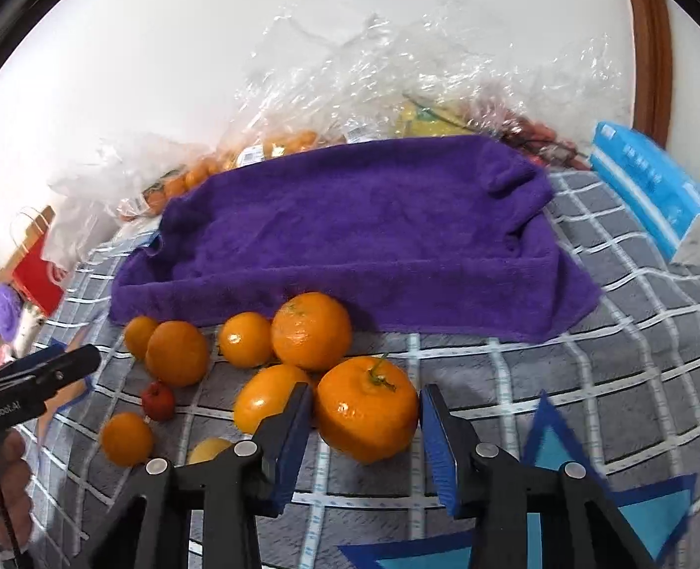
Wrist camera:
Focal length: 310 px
The spot at (265, 213) lies at roughly 11.6 inches from the camera.
The difference in camera distance, the spot at (299, 58) minus the spot at (189, 388), is 6.5 inches.
The 3D distance between the spot at (165, 252) and the spot at (189, 388) comes to 5.9 inches.
